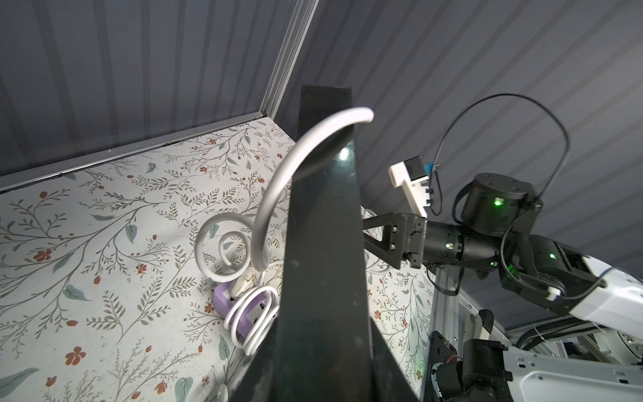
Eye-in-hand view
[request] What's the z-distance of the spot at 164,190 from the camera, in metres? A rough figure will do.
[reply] approximately 0.42 metres
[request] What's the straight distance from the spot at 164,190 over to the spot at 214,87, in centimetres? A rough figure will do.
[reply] approximately 26 centimetres
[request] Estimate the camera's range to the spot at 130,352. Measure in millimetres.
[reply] approximately 281 millimetres
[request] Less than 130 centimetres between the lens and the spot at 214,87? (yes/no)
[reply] yes
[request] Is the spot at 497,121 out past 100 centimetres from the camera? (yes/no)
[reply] no
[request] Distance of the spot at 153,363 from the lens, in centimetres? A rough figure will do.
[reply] approximately 29 centimetres
